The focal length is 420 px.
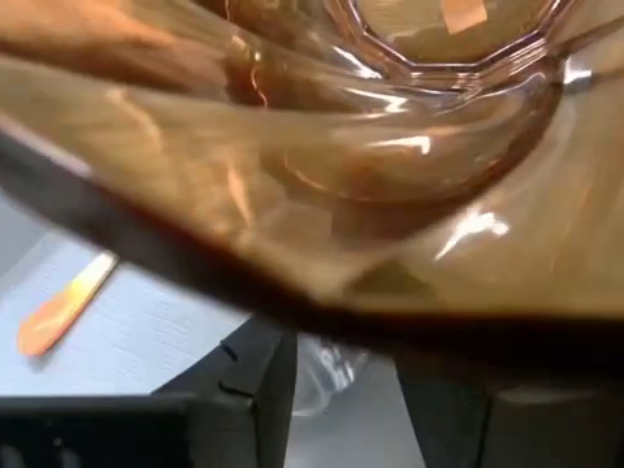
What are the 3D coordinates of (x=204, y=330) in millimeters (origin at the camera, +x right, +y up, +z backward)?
(-37, -33, -145)

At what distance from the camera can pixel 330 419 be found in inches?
4.90

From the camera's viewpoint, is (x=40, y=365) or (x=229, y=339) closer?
(x=229, y=339)

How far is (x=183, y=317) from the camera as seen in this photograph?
0.149 m

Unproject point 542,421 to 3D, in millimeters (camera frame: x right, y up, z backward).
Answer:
(27, -22, -50)

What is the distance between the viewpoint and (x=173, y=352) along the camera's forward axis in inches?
5.88

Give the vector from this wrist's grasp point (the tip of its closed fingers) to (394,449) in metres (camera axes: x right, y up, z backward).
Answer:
(0.013, -0.041, -0.007)

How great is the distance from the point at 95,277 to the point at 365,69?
133 millimetres

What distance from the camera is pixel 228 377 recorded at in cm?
6.2

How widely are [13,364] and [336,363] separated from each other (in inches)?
5.94

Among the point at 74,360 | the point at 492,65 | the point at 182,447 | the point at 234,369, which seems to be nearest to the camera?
the point at 182,447

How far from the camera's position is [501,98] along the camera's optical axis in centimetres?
14.8

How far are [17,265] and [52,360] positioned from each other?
0.047 m

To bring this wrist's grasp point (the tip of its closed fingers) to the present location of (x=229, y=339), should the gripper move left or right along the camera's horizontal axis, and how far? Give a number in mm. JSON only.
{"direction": "left", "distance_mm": 24}

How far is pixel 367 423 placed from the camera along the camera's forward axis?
0.393ft

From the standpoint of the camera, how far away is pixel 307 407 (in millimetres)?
128

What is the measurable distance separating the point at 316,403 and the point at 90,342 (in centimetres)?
9.8

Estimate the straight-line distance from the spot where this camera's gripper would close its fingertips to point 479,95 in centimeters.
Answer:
9.3

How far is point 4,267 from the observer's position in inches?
7.33

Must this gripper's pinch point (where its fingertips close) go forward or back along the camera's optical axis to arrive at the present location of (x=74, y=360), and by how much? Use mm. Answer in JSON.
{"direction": "forward", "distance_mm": 59}

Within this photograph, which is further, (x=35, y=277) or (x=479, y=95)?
(x=35, y=277)

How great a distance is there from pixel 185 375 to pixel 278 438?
0.083 feet

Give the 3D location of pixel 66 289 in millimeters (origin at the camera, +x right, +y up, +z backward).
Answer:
(-101, -23, -172)

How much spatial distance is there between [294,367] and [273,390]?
23 mm

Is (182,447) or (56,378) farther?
(56,378)

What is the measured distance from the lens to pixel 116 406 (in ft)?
0.113

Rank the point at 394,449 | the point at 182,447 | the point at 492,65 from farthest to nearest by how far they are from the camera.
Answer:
1. the point at 492,65
2. the point at 394,449
3. the point at 182,447
